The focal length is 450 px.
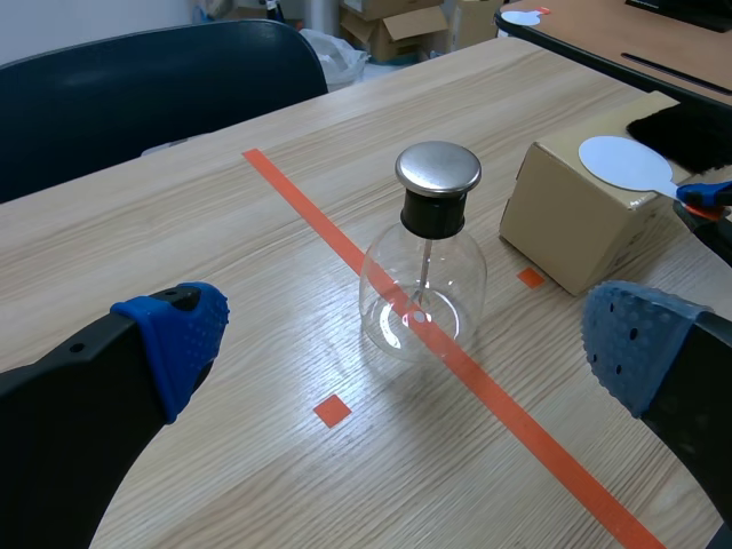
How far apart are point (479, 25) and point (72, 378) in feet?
6.91

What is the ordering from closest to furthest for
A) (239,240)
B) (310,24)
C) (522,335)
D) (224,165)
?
(522,335), (239,240), (224,165), (310,24)

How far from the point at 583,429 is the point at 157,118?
59.5 centimetres

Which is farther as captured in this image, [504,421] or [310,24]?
[310,24]

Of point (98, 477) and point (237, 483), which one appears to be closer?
point (98, 477)

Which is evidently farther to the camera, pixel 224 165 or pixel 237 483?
pixel 224 165

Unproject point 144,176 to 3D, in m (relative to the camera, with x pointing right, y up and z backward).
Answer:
(-0.248, 0.118, -0.494)

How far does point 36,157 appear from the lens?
51.7 cm

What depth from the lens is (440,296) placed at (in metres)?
0.30

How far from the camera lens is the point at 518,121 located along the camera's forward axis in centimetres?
58.7

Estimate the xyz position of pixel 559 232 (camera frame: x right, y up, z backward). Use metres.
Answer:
(0.162, 0.043, -0.380)

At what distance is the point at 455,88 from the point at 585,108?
180 mm

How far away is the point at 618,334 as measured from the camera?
0.313 ft

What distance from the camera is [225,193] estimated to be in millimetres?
478

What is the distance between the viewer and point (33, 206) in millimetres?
458

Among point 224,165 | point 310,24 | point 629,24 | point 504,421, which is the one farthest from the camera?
point 310,24

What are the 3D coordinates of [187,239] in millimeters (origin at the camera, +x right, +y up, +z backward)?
(-175, 42, -431)

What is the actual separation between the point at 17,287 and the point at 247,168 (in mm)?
247

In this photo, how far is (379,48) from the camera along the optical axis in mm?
2156

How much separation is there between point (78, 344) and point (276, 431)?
0.26 metres

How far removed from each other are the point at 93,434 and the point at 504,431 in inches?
11.51

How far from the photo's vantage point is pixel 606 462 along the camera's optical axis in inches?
11.97

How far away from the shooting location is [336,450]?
1.002ft
